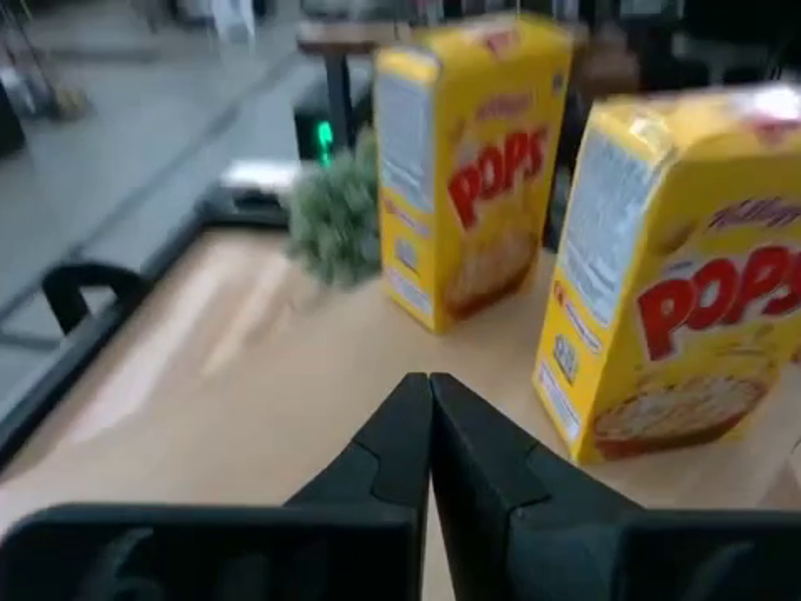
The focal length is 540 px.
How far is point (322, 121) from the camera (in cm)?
194.6
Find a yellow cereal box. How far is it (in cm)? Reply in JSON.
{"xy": [738, 182], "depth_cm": 13.7}
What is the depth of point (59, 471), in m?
0.209
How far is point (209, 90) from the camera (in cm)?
384.9
